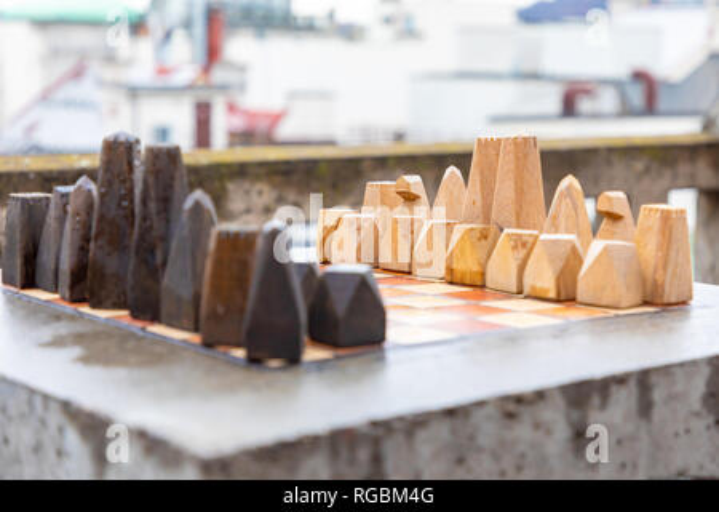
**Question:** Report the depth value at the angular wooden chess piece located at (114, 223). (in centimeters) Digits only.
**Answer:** 80.8

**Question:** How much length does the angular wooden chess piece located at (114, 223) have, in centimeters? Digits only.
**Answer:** 9.5

